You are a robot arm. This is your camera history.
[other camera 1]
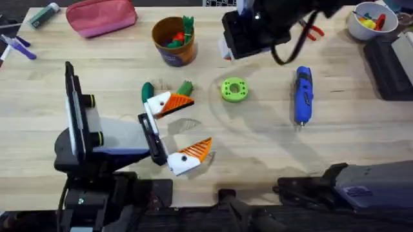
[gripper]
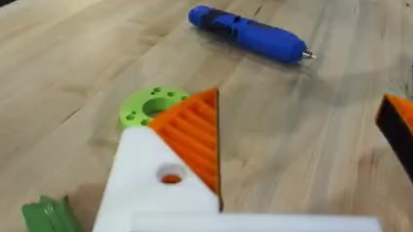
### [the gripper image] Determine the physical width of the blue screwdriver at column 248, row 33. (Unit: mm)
45

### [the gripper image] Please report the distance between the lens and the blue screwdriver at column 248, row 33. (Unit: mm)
541

